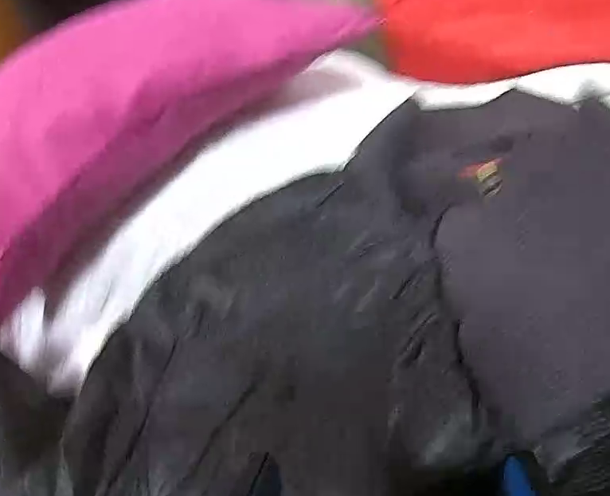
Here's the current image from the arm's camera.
> Of the two, point x=362, y=17 and point x=299, y=360, which is closest to the camera? Tell me briefly.
Point x=299, y=360.
> Say which is more distant from the camera: point x=315, y=228 or point x=159, y=183. Tell me briefly.
Point x=159, y=183 is the farther one.
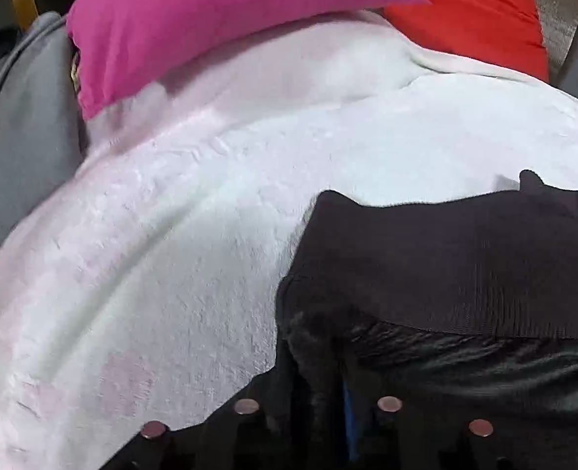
> Of the two, point x=180, y=356 and point x=506, y=365, which is closest to the camera? Tell me briefly.
Point x=506, y=365.
> Say which is more distant from the camera: point x=80, y=303 or point x=155, y=413. Tell me briefly.
Point x=80, y=303 is the farther one.
